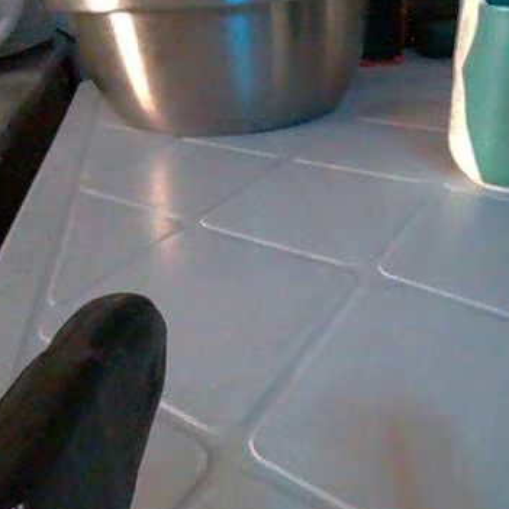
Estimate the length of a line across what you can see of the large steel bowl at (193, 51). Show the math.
Real span ≈ 19.9 cm
Edge pixels: (84, 56), (362, 45)
Span in pixels = √((362 − 84)² + (56 − 45)²) = 278 px
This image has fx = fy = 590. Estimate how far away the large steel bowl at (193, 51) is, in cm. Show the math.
Distance from the camera = focal length × real span / span in pixels = 590 × 19.9 / 278 = 42.2 cm
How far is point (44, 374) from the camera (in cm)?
7.3
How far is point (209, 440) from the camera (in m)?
0.17
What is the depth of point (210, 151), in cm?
38.9
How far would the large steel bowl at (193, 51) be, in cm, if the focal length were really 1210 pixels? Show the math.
Distance from the camera = focal length × real span / span in pixels = 1210 × 19.9 / 278 = 86.6 cm
